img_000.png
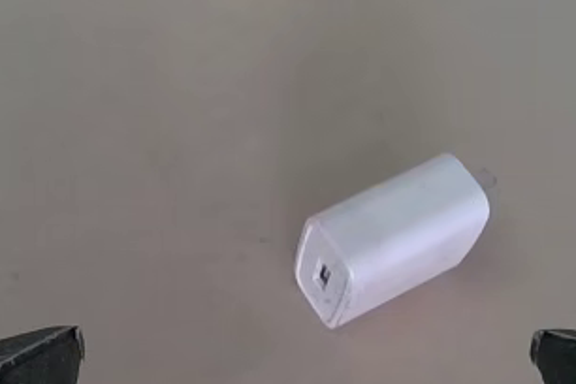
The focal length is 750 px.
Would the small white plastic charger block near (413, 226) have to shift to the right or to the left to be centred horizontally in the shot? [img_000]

left

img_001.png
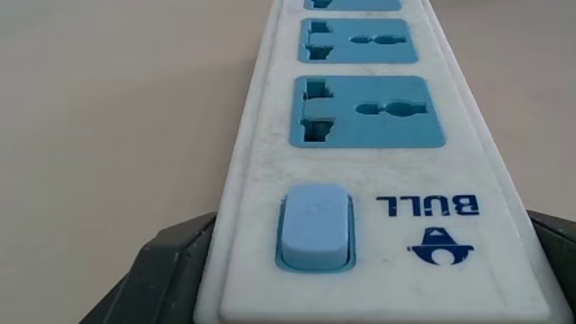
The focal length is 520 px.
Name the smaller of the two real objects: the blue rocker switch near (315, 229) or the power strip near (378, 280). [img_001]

blue rocker switch

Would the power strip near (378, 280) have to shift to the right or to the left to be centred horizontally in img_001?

left

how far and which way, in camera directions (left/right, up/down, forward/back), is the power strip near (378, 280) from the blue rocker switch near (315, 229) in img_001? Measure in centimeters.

right 0.9 / down 0.7 / back 0.4

